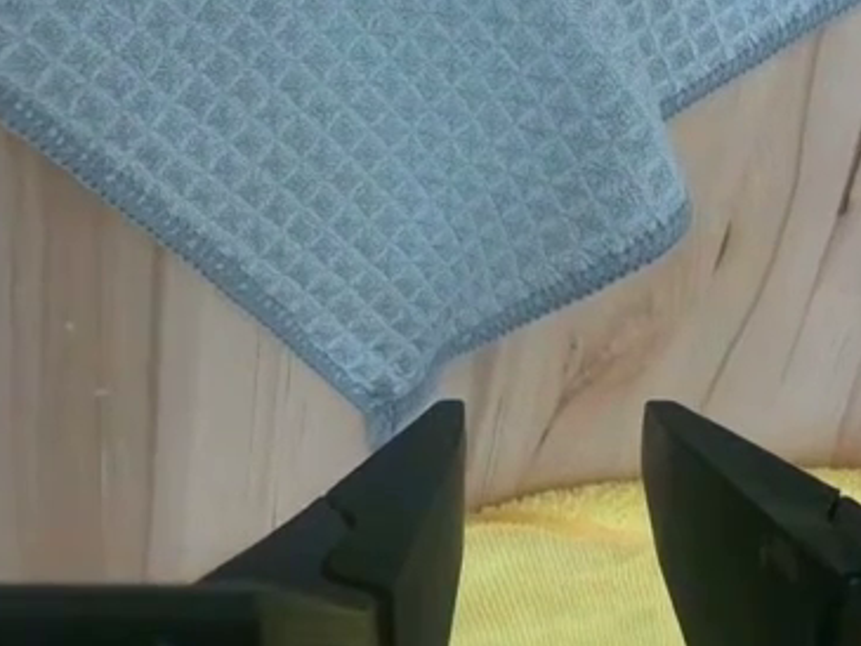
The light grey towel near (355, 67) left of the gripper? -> Yes.
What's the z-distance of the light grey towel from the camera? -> 159 mm.
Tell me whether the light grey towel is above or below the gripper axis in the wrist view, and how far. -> Up 45 mm.
